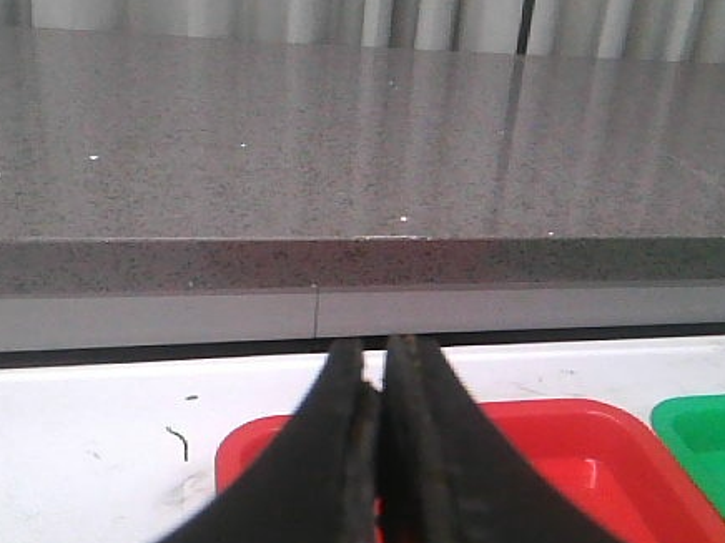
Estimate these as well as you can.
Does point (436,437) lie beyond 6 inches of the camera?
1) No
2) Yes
1

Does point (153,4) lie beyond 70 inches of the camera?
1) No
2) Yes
1

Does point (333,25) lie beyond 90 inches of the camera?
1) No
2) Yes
1

